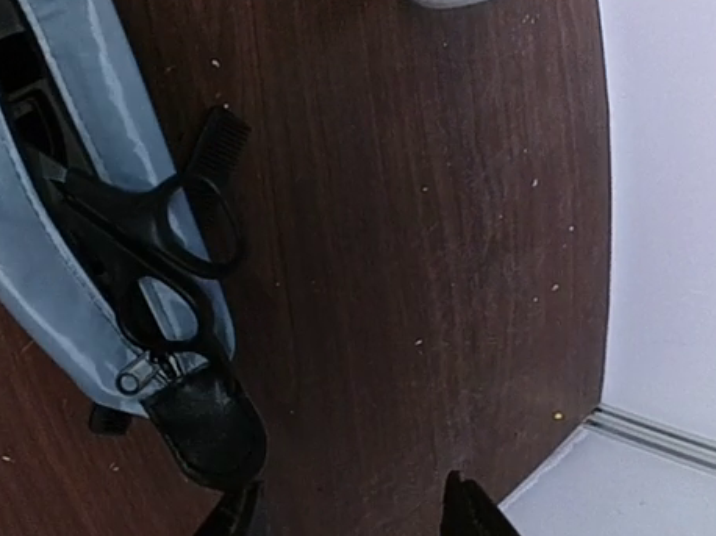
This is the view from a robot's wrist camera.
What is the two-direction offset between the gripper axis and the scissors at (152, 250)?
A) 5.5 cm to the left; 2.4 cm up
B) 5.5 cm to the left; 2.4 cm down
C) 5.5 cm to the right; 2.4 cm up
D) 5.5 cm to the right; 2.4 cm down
A
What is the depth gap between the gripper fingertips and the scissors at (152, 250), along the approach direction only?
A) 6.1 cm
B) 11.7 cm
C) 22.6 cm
A
